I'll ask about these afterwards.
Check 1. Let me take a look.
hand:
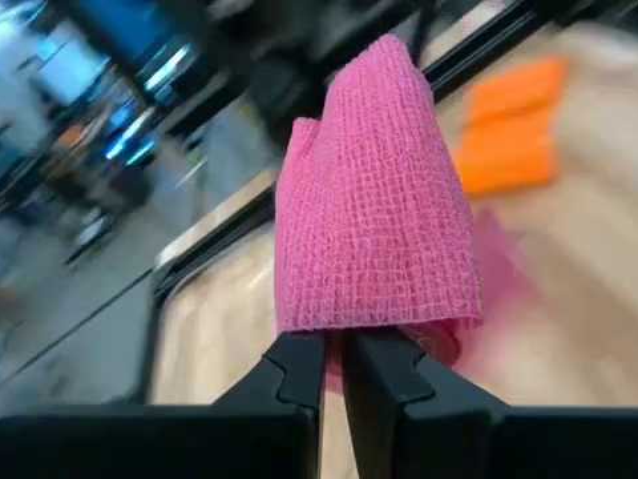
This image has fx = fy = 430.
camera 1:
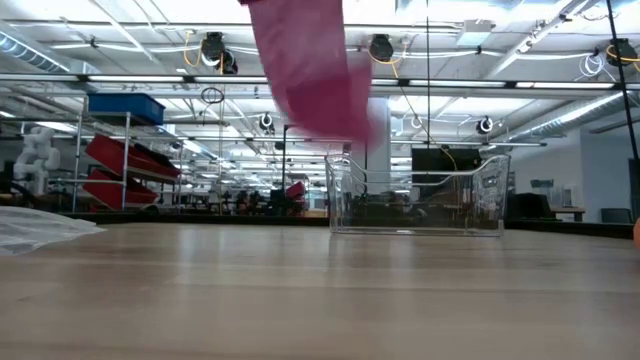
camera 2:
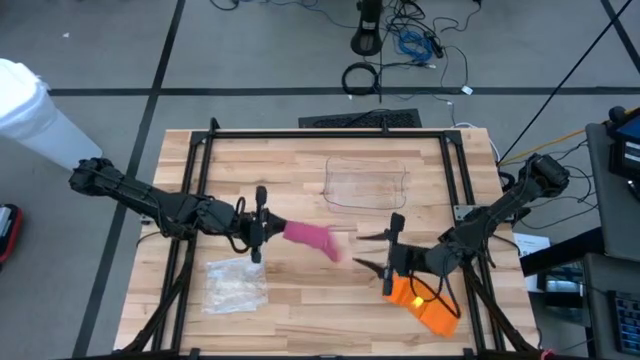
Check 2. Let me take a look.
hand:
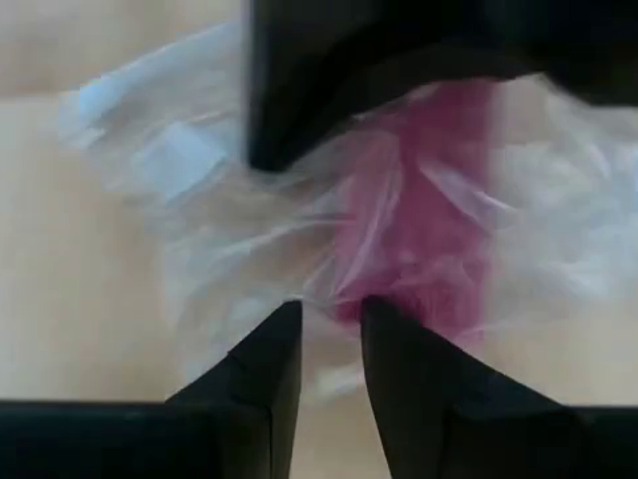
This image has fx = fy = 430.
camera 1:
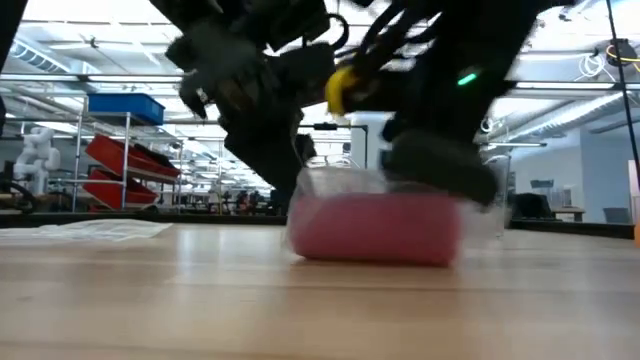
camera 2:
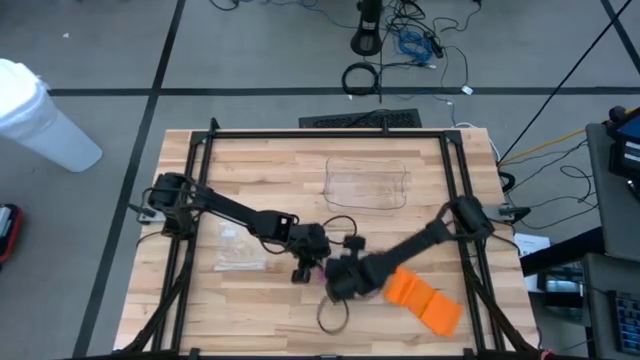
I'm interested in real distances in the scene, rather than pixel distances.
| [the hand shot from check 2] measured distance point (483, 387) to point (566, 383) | 10.9 centimetres |
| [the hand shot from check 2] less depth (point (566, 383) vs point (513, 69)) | point (513, 69) |
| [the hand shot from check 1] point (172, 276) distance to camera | 77.4 centimetres |
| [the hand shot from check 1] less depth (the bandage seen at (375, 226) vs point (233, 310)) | the bandage seen at (375, 226) |
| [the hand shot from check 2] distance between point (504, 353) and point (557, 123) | 8.9 centimetres |
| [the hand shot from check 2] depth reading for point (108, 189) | 13.3 centimetres |
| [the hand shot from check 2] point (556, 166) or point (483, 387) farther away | point (556, 166) |
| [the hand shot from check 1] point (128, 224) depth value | 428.1 centimetres |
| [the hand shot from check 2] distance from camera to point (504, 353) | 14.7 centimetres |
